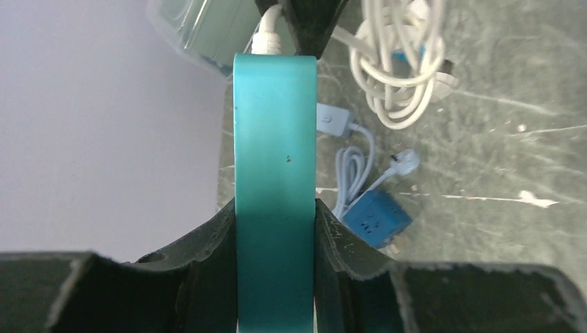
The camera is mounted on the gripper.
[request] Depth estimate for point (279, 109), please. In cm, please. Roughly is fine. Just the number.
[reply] 11
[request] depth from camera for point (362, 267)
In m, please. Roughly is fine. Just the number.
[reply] 0.07
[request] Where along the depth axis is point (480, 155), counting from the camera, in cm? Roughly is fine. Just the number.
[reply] 37
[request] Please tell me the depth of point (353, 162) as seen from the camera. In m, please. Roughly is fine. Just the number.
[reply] 0.48
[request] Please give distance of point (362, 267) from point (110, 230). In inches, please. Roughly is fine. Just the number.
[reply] 23
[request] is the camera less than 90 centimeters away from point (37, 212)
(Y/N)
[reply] Y
